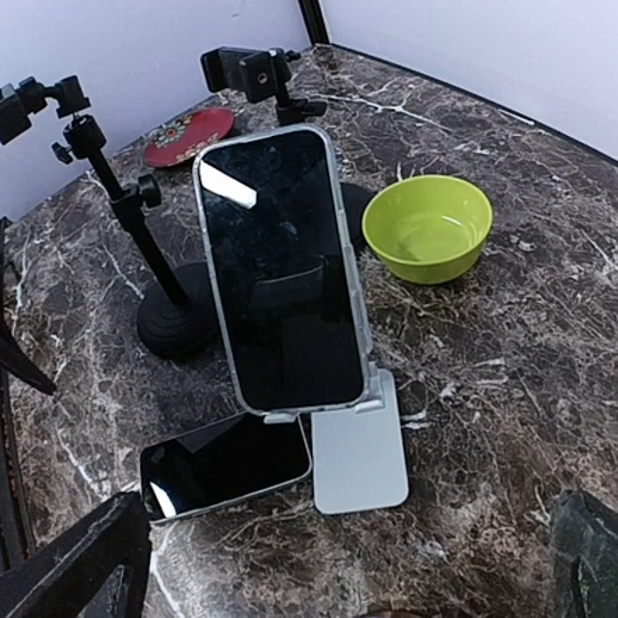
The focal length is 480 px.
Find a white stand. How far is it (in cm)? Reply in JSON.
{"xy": [359, 457], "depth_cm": 32.9}
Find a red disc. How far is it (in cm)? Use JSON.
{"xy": [189, 135], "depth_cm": 71.9}
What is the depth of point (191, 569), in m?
0.299
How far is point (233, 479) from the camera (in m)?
0.336
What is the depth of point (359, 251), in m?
0.469
